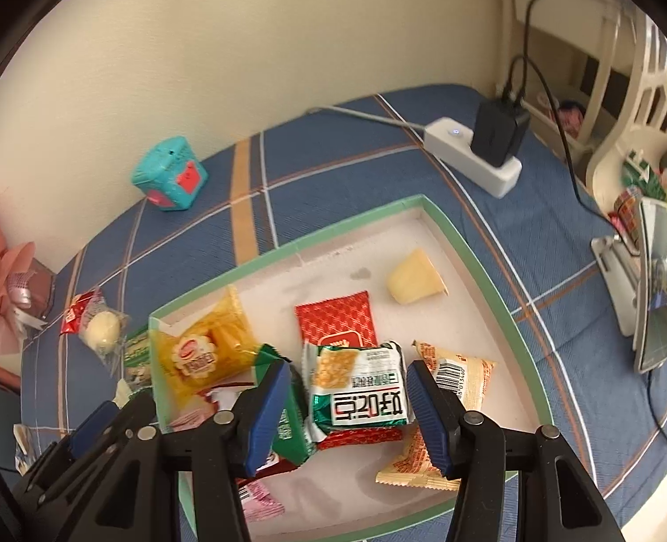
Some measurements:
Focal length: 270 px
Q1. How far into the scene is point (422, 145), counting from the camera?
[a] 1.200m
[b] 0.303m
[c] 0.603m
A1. [b]

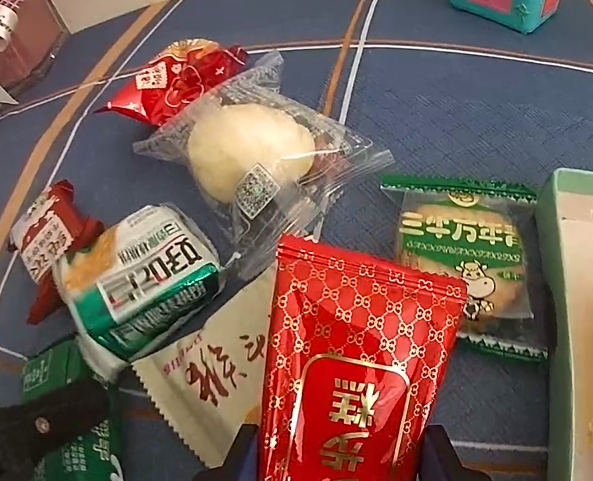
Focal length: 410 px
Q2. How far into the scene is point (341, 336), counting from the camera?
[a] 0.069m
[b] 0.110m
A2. [b]

